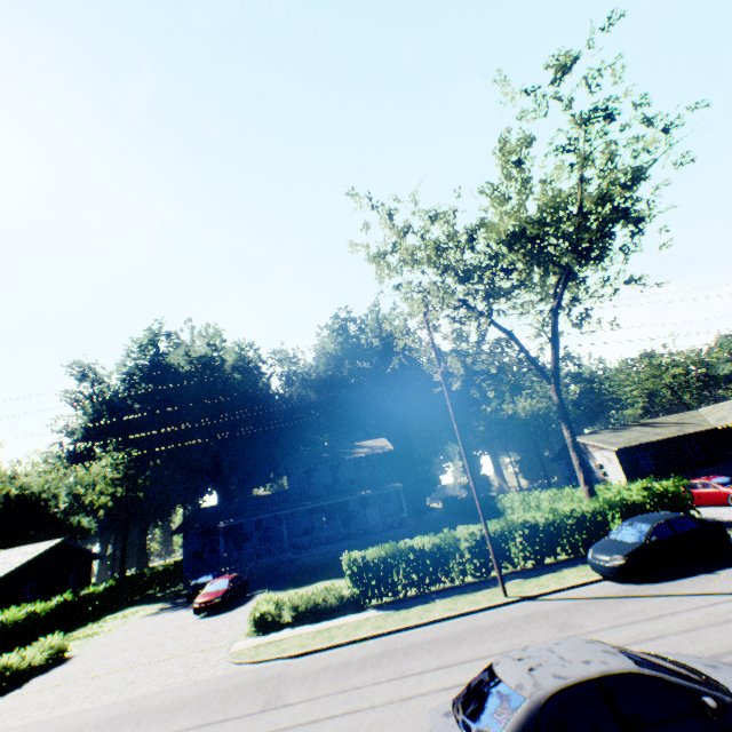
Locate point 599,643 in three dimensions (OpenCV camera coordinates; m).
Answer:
(3.52, 4.17, 5.50)

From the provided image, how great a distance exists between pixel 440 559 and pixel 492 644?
6.71 meters

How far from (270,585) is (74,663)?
1272 cm

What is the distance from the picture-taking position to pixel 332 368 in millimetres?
62562

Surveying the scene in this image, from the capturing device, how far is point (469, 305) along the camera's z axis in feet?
76.4

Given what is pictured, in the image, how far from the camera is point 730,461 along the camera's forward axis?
34.3 m

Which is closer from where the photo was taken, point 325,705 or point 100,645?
point 325,705

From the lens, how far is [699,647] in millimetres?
7766

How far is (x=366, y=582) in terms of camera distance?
52.5 feet

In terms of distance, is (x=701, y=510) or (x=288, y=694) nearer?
(x=288, y=694)

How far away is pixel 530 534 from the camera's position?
16.9 m

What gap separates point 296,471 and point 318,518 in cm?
1106

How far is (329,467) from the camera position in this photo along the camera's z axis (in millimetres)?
36344

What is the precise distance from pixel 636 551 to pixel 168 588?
148 feet

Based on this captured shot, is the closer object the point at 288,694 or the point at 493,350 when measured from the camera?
the point at 288,694

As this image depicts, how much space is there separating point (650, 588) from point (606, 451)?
27.5 metres

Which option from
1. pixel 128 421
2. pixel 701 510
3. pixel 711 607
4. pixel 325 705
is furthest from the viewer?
pixel 128 421

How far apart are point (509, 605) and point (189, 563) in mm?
30563

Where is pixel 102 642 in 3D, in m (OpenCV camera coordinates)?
(-14.76, 15.46, 20.48)

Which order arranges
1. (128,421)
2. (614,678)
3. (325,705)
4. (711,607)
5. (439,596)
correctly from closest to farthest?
(614,678), (325,705), (711,607), (439,596), (128,421)

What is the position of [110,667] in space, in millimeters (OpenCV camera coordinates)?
(-10749, 12673, 15391)

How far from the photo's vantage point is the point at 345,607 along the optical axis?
52.0ft

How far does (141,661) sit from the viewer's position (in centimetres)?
1527
